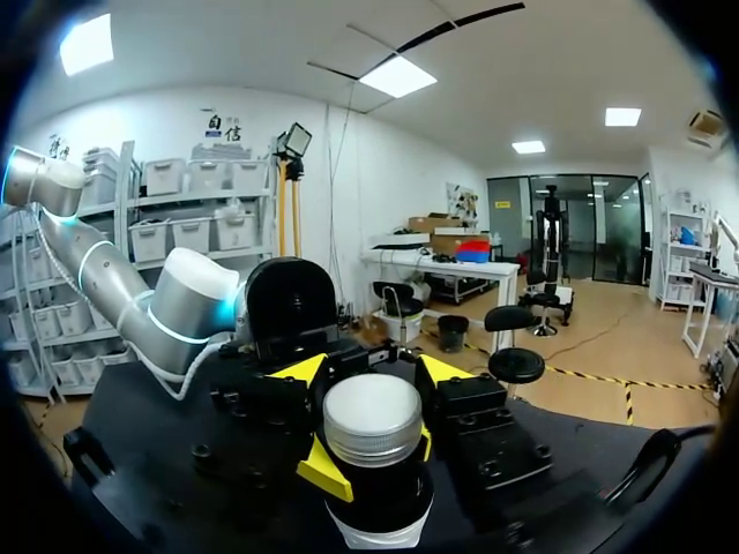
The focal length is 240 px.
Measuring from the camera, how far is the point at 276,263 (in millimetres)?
154

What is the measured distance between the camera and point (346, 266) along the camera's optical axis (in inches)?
104.75

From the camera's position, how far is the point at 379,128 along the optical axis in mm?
2771

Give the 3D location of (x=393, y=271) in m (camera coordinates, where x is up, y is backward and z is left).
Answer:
(0.014, -2.668, -0.196)

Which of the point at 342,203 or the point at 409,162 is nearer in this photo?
the point at 342,203

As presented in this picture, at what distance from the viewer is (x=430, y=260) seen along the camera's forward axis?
6.669ft

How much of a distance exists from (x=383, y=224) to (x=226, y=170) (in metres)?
1.966

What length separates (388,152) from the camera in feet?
9.523

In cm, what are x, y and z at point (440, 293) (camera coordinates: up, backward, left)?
(-28.0, -321.2, -88.3)

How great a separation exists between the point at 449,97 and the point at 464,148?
1790 millimetres

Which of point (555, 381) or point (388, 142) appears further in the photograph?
point (388, 142)

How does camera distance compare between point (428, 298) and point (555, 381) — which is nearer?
point (555, 381)

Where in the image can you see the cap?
[372,419]

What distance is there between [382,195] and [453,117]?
1504 mm

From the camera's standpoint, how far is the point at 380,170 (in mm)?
2845

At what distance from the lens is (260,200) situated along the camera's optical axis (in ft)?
6.019

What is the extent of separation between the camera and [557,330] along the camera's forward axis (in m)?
1.944

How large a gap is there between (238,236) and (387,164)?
2.150 meters
